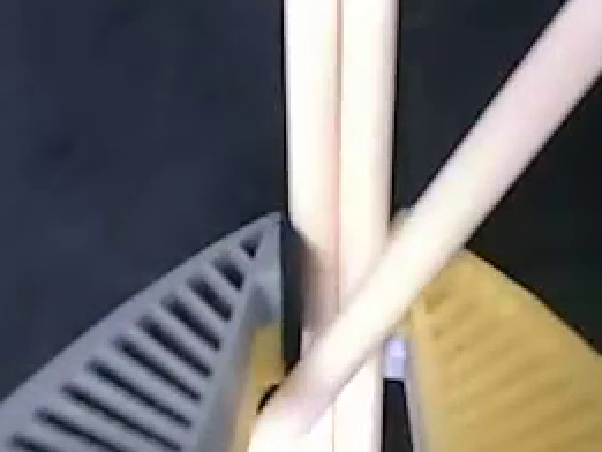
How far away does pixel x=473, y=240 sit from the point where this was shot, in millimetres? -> 123 millimetres
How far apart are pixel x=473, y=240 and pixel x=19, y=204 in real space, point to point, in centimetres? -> 5.3 centimetres
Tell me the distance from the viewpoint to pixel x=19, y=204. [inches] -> 4.9 inches
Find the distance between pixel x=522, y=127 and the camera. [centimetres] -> 11.5 centimetres
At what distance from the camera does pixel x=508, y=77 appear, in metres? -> 0.113 metres
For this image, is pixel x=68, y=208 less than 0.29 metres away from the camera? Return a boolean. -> true
